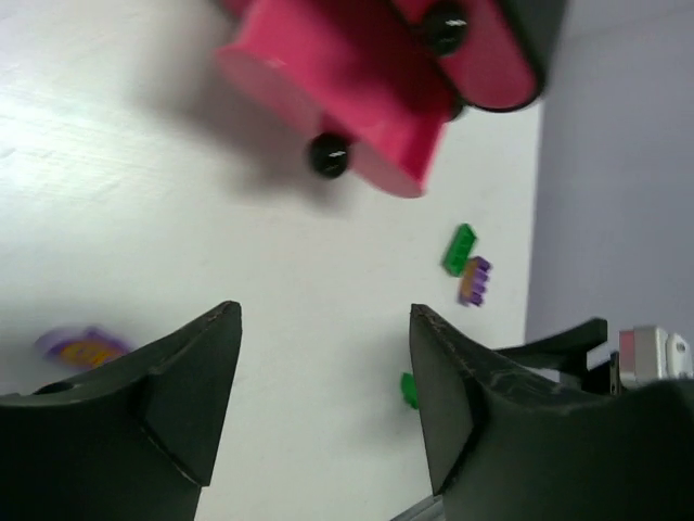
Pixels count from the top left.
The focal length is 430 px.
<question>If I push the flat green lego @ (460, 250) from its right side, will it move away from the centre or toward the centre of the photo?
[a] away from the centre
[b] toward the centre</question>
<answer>[b] toward the centre</answer>
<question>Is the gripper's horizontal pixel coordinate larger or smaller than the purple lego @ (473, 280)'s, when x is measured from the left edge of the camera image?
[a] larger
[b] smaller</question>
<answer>[b] smaller</answer>
